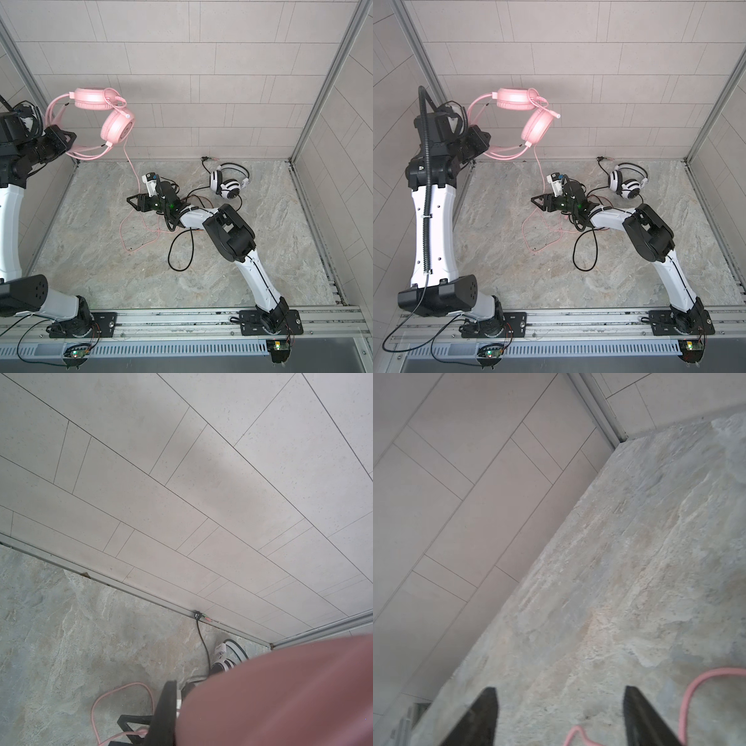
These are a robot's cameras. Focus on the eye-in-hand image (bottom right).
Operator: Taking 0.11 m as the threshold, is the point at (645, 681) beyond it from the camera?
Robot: yes
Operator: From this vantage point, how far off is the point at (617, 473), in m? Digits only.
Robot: 0.421
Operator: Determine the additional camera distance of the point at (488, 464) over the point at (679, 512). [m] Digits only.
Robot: 0.181
